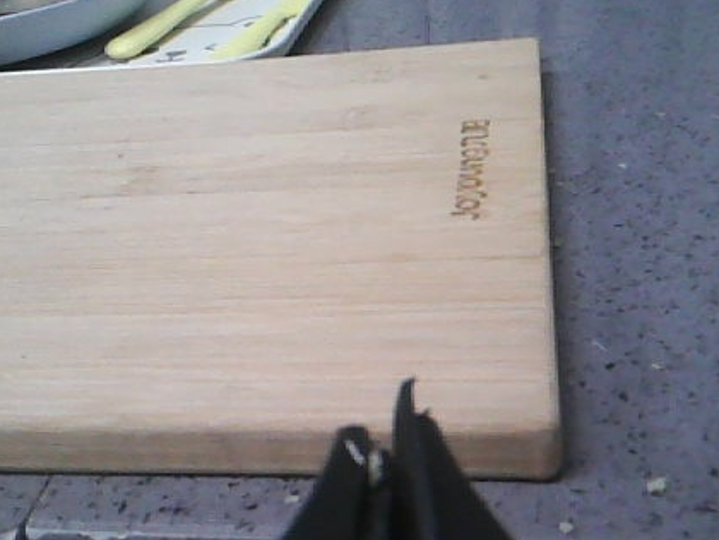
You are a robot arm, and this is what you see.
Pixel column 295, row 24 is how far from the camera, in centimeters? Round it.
44 cm
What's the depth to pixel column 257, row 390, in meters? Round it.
0.20 m
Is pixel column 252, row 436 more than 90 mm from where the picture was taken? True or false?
true
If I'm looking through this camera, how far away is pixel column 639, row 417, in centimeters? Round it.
20 cm
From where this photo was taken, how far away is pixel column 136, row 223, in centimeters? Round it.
27 cm
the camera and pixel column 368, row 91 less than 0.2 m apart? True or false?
false
